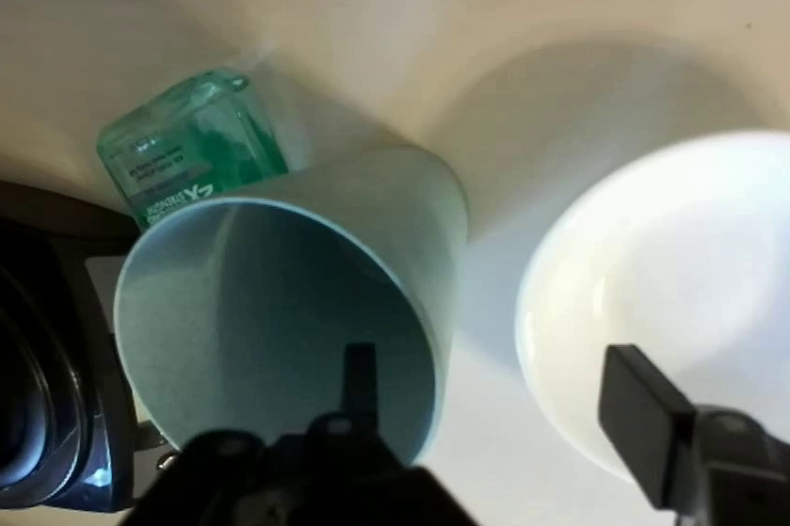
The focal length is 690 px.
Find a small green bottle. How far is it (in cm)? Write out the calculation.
Position in the image: (191, 142)
Endpoints: (110, 175), (268, 113)
Apparent size = sqrt((268 - 110)^2 + (175 - 113)^2) = 170 px
Real size ≈ 6.5 cm
Distance from the camera = focal length * real size / apparent size = 690 * 6.5 / 170 = 26.4 cm
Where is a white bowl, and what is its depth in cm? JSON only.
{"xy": [709, 269], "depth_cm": 24.9}
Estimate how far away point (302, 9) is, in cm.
25.9
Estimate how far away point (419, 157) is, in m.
0.25
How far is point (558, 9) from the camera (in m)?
0.23
